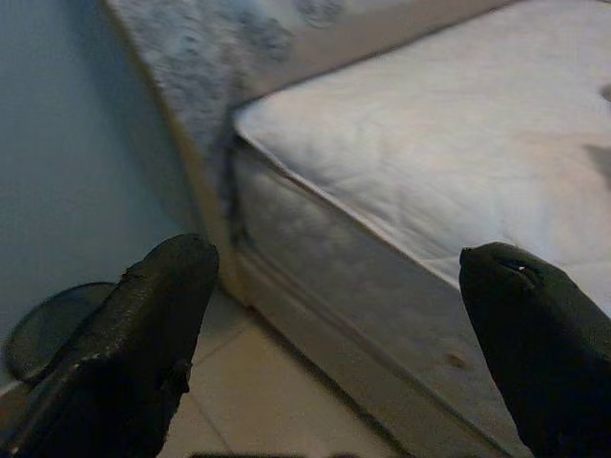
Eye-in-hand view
Given the surface at 195,259 and the surface at 123,175, return the one closer to the camera.
Answer:
The surface at 195,259.
is the surface at 579,420 further away than 100 mm from cam
(yes/no)
Answer:
No.
Need to know the nearer one: the surface at 321,77 or the surface at 493,327.
Answer:
The surface at 493,327.
Determine whether the surface at 247,302 is positioned farther from the camera than the surface at 426,225. (yes/no)
Answer:
Yes.
Calculate the distance from the surface at 123,175 to the surface at 195,259.
Answer:
825 mm.
